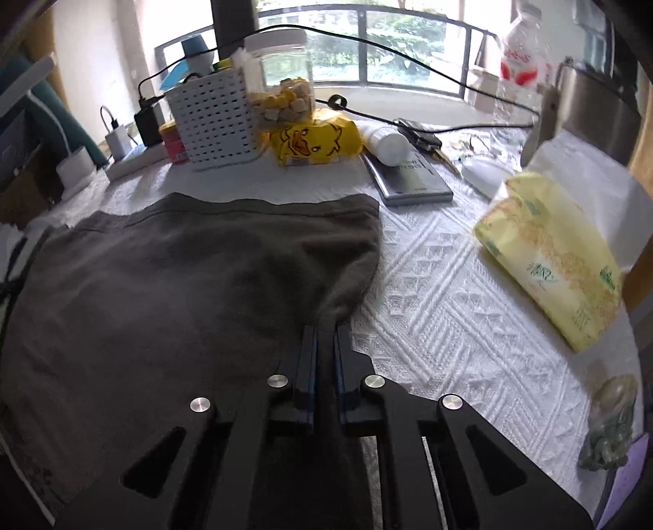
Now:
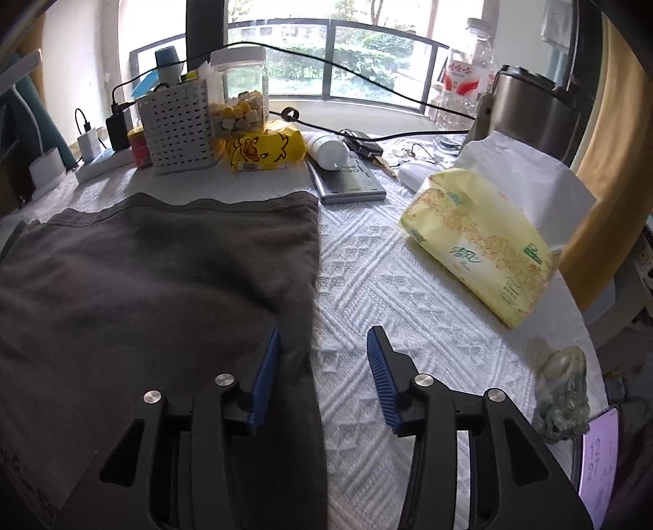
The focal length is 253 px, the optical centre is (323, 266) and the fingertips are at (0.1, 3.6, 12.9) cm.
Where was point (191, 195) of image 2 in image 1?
[234, 193]
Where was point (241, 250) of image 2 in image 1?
[290, 259]
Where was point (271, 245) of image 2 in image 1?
[324, 253]
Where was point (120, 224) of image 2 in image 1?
[154, 228]
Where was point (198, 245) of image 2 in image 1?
[243, 252]
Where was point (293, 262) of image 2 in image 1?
[350, 275]
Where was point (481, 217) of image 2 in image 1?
[558, 230]
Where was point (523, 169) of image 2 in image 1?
[594, 176]
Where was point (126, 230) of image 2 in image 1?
[161, 236]
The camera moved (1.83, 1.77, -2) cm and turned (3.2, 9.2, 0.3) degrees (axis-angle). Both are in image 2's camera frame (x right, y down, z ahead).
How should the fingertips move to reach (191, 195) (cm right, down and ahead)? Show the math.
In image 1: (234, 193)
Lens distortion: too large to triangulate
Estimated depth ~ 22.9 cm
Right of the camera ~ -13.7 cm
Down from the camera ~ -7.4 cm
Offset = (right, down, depth) - fingertips = (-13.7, -7.4, 22.9) - (0.1, 3.6, 12.9) = (-13.8, -11.0, 10.0) cm
Between the fingers? no
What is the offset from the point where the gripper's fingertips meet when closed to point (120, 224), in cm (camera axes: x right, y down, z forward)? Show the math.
In image 1: (154, 228)
Lens distortion: too large to triangulate
Estimated depth ~ 16.4 cm
Right of the camera ~ -17.6 cm
Down from the camera ~ -3.7 cm
Offset = (right, down, depth) - fingertips = (-17.6, -3.7, 16.4) - (0.1, 3.6, 12.9) = (-17.7, -7.3, 3.5) cm
Between the fingers? no
